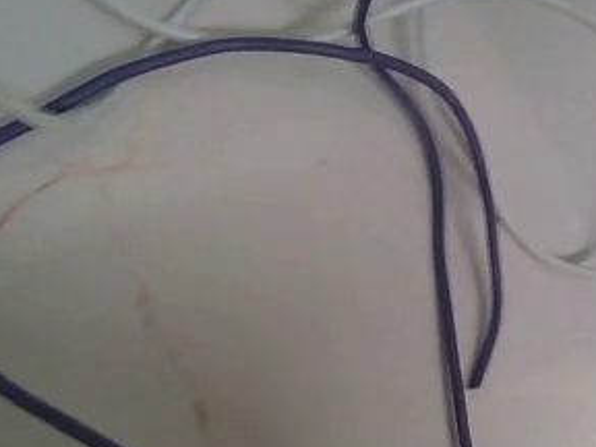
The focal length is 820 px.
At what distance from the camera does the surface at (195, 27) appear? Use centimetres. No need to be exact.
about 12 centimetres
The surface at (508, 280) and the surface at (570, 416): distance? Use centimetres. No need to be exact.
about 3 centimetres
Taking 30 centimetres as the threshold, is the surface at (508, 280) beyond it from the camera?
nope
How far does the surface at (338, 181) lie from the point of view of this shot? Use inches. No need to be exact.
about 5 inches
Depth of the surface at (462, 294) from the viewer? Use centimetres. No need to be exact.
about 13 centimetres
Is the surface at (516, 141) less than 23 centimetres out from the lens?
yep
